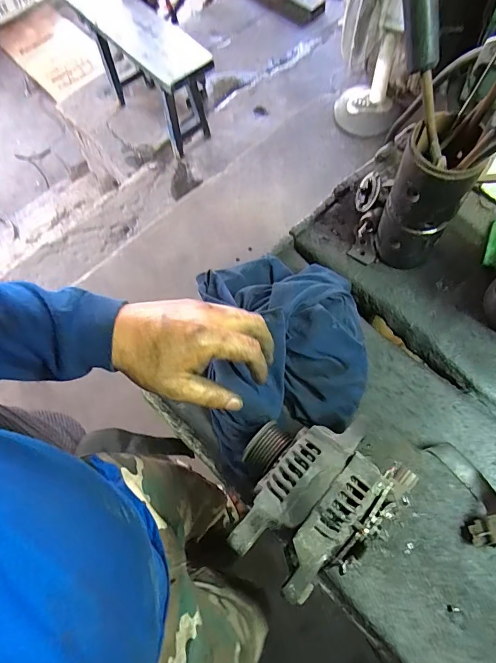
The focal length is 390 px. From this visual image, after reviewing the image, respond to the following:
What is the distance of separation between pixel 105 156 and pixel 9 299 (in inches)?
86.97

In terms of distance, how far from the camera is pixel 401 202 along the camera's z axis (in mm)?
446

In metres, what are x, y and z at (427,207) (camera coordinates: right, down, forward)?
(0.196, -0.132, 0.425)

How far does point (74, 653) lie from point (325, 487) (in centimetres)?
21.6

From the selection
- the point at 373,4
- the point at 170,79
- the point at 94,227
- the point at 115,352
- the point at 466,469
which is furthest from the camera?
the point at 94,227

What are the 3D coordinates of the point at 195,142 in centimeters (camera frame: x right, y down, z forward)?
(-25.9, -98.3, 221.6)

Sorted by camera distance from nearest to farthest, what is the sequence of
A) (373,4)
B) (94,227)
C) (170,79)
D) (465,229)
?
1. (465,229)
2. (373,4)
3. (170,79)
4. (94,227)

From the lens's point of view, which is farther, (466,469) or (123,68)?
(123,68)

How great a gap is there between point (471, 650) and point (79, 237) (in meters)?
2.080

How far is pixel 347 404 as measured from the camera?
478mm

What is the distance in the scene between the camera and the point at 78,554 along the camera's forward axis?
24.8 centimetres

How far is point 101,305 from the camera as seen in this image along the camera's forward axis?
0.339 m

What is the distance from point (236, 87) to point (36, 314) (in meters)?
2.420

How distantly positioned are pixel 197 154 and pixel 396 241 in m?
1.932

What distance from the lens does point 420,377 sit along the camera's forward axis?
482mm

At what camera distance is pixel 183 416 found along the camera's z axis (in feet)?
1.663

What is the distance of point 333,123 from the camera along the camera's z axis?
1836mm

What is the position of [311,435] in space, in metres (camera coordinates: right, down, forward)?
(0.065, 0.104, 0.376)

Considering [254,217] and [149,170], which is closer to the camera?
[254,217]

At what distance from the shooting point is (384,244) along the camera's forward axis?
0.522 metres

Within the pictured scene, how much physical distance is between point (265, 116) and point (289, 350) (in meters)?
2.151

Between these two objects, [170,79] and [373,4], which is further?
[170,79]

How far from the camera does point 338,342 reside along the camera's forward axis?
43.8 cm
